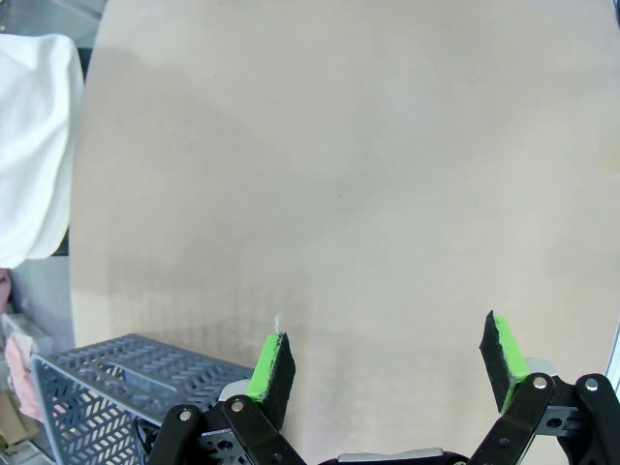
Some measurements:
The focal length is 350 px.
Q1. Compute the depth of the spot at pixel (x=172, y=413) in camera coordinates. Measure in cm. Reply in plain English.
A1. Relative to the camera, the spot at pixel (x=172, y=413) sits at a depth of 8.8 centimeters.

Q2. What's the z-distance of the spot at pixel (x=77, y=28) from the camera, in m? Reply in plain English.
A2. Measured from the camera, the spot at pixel (x=77, y=28) is 1.568 meters away.

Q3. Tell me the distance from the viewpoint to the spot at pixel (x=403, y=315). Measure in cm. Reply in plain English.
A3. The camera sees the spot at pixel (x=403, y=315) at a depth of 26.4 centimeters.

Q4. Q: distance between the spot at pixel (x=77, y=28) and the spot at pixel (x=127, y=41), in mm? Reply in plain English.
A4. The 3D distance between the spot at pixel (x=77, y=28) and the spot at pixel (x=127, y=41) comes to 2065 millimeters.

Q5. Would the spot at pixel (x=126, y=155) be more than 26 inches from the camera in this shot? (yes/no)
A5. no

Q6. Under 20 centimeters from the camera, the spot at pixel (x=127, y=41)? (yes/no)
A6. no

